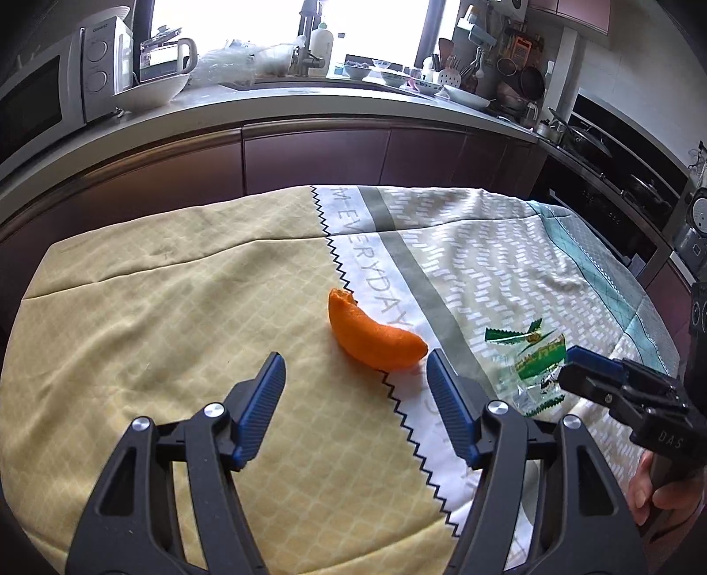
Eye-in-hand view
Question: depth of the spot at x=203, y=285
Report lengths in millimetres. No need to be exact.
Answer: Around 177 mm.

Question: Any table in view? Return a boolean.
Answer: true

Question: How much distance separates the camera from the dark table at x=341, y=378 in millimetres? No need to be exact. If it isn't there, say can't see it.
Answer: can't see it

